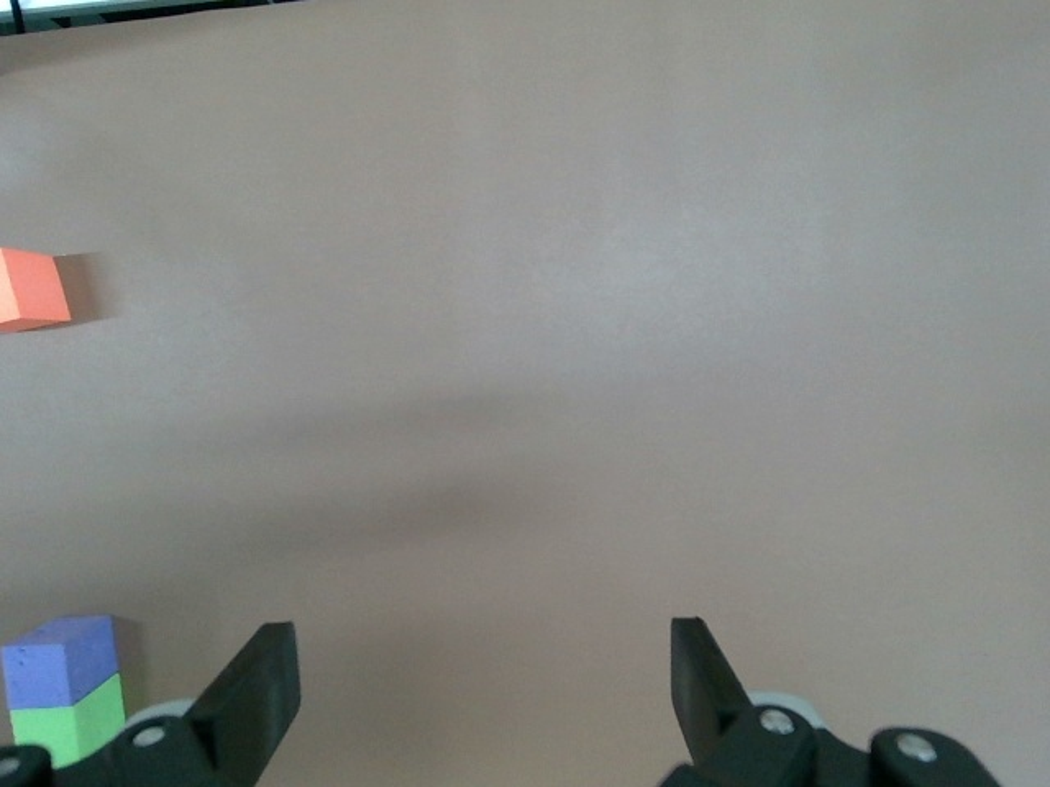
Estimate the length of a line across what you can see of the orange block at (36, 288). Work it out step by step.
Physical size ≈ 7.0 cm
Edge pixels: (36, 253), (36, 327)
Size in pixels = 327 − 253 = 74 px
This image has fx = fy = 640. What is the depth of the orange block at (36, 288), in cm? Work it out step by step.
Distance from the camera = focal length × physical size ÷ size in pixels = 640 × 7.0 ÷ 74 = 60.5 cm
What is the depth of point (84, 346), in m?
0.609
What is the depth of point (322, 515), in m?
0.616
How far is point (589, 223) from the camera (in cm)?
57.8
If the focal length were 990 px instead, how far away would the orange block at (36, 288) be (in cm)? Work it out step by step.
Distance from the camera = focal length × physical size ÷ size in pixels = 990 × 7.0 ÷ 74 = 93.6 cm
